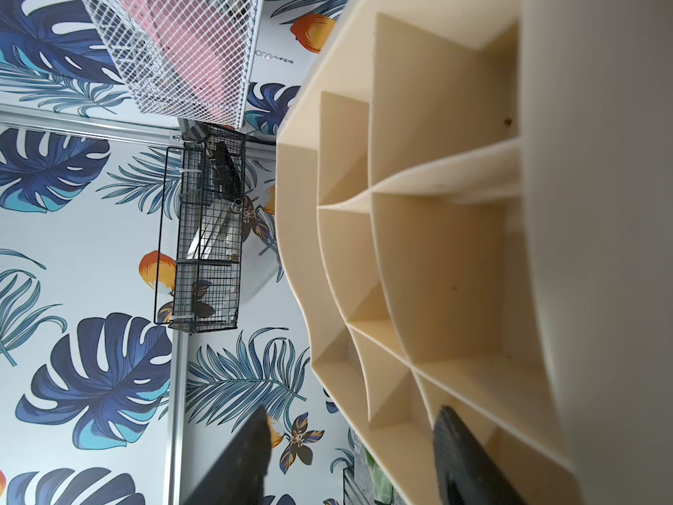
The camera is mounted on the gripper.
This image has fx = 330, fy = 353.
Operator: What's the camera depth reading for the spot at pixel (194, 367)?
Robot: 73.1 centimetres
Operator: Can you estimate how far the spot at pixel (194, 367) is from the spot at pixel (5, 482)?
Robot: 32.9 centimetres
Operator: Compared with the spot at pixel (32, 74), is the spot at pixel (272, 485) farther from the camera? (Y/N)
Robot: Y
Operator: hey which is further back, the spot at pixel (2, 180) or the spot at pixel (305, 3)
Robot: The spot at pixel (2, 180)
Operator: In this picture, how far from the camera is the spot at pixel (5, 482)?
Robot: 61.7 centimetres
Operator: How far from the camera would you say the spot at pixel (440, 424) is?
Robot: 8.9 centimetres
